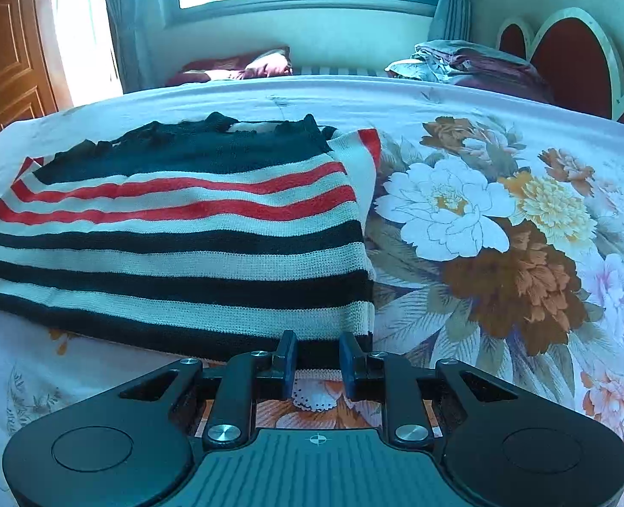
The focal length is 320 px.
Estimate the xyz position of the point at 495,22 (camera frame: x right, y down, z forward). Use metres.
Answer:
(1.040, -1.341, 1.247)

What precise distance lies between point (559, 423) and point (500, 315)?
0.138 meters

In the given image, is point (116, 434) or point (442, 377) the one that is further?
point (442, 377)

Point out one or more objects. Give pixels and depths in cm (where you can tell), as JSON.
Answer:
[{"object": "pillow", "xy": [250, 69], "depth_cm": 128.7}, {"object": "red headboard", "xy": [575, 58]}]

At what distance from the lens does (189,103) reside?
1.446 ft

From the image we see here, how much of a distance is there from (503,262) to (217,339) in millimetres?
194

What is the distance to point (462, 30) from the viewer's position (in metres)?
1.307

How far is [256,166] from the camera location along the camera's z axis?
0.883ft

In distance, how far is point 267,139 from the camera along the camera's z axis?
31.1 cm

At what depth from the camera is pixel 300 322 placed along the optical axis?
16.5cm

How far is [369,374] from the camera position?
0.289 ft

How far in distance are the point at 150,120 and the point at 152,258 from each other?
1.057ft

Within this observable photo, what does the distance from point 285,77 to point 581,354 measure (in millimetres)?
556

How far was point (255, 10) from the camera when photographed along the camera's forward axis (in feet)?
4.615

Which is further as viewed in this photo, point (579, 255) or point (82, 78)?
point (82, 78)

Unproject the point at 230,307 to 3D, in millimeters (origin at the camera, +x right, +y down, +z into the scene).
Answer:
(-45, 30, 171)

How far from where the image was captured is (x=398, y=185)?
268mm

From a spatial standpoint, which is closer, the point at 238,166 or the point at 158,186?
the point at 158,186
